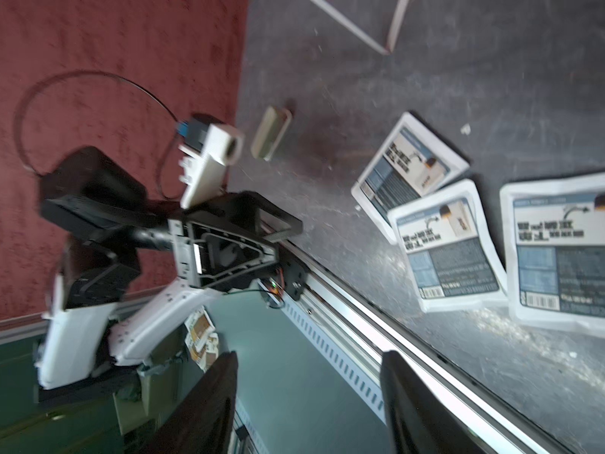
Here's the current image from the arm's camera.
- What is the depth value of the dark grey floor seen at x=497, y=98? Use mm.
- 247mm
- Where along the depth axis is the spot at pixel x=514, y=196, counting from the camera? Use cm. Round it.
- 24cm
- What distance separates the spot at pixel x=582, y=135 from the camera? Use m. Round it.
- 0.21m
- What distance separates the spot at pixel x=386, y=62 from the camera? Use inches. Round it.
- 13in
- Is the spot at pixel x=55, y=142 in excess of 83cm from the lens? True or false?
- false
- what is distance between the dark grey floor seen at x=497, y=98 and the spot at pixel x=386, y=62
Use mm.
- 143mm
